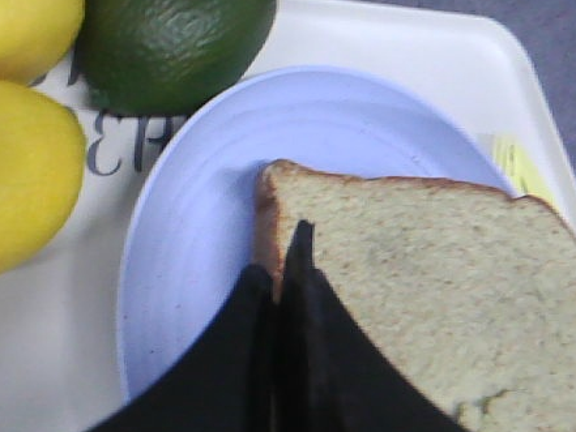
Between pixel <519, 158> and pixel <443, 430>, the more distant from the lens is pixel <519, 158>.
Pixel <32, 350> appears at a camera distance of 8.5 inches.
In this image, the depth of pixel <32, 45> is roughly 7.7 inches.
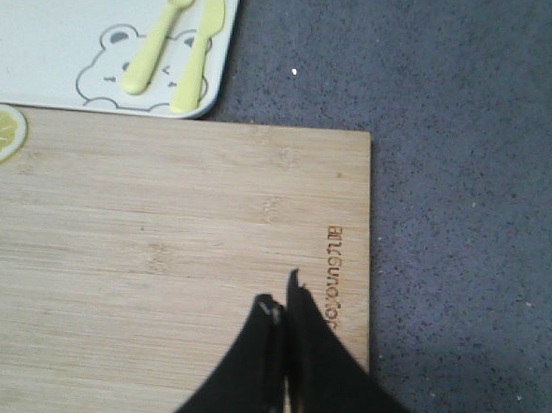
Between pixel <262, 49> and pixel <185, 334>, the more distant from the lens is pixel <262, 49>.
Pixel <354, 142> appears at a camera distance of 13.9 inches.
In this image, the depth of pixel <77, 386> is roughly 10.8 inches.
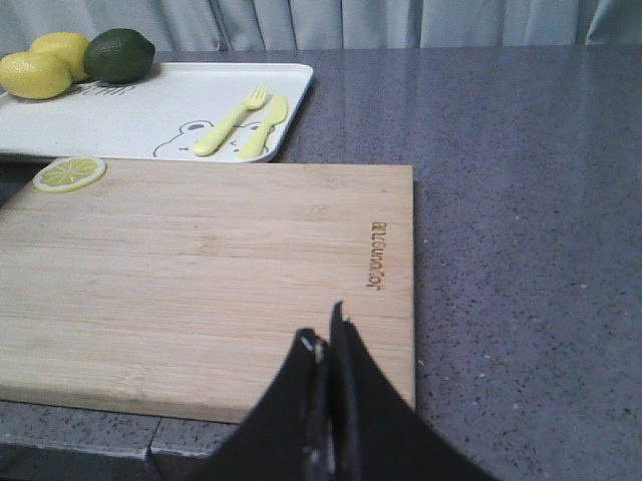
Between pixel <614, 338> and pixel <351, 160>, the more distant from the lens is pixel <351, 160>.
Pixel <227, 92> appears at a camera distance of 24.2 inches.
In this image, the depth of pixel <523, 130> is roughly 19.5 inches.
